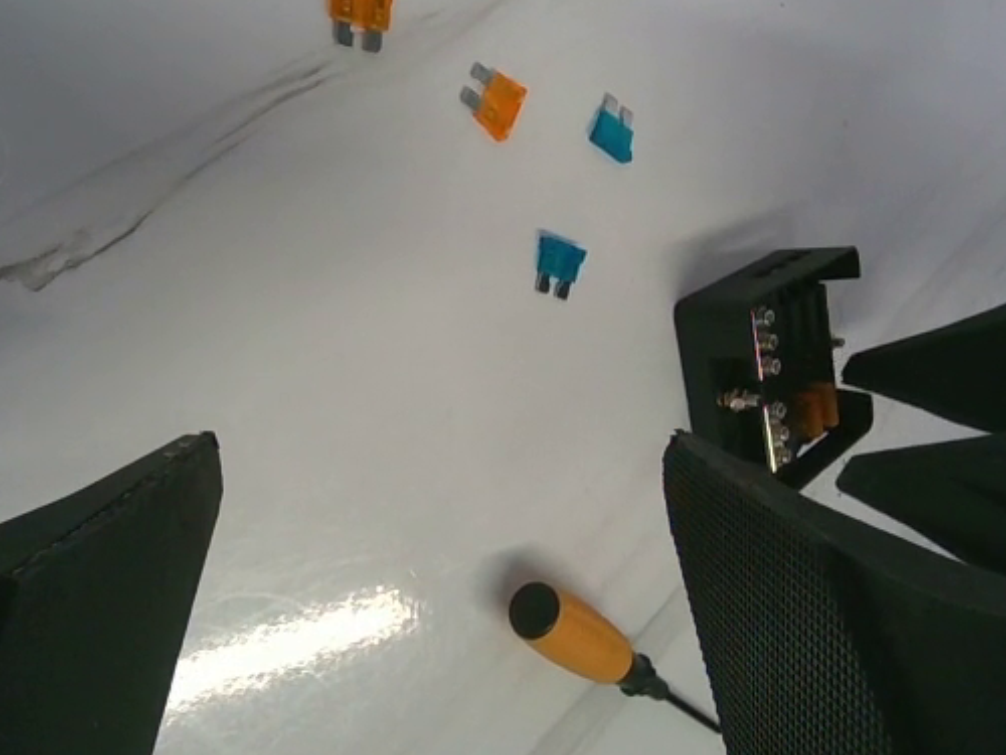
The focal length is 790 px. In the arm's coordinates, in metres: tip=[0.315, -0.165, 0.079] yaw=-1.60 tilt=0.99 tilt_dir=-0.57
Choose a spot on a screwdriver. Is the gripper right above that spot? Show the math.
Screwdriver: at (554, 621)
Going straight down, the gripper lands at: (247, 399)
Offset right in the picture ≈ 0.091 m
Offset up in the picture ≈ -0.075 m
Picture right, in the arm's axes = (cos(yaw), sin(yaw)) = (cos(-1.60), sin(-1.60)) = (-0.029, -1.000)
Picture up, in the arm's axes = (-sin(yaw), cos(yaw)) = (1.000, -0.029)
Move = offset right · picture right + offset up · picture up = 0.091 · (-0.029, -1.000) + (-0.075) · (1.000, -0.029) = (-0.078, -0.089) m
New position = tip + move = (0.315, -0.165) + (-0.078, -0.089) = (0.237, -0.254) m
Distance to move = √((-0.078)² + (-0.089)²) = 0.118 m
Lined up (within 0.02 m)? 0.118 ≥ 0.02, so no
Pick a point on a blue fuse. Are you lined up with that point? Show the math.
Blue fuse: at (612, 123)
Going straight down, the gripper lands at: (247, 399)
Offset right in the picture ≈ 0.138 m
Offset up in the picture ≈ 0.088 m
Picture right, in the arm's axes = (cos(yaw), sin(yaw)) = (cos(-1.60), sin(-1.60)) = (-0.029, -1.000)
Picture up, in the arm's axes = (-sin(yaw), cos(yaw)) = (1.000, -0.029)
Move = offset right · picture right + offset up · picture up = 0.138 · (-0.029, -1.000) + 0.088 · (1.000, -0.029) = (0.084, -0.141) m
New position = tip + move = (0.315, -0.165) + (0.084, -0.141) = (0.399, -0.306) m
Distance to move = √(0.084² + (-0.141)²) = 0.164 m
Lined up (within 0.02 m)? 0.164 ≥ 0.02, so no
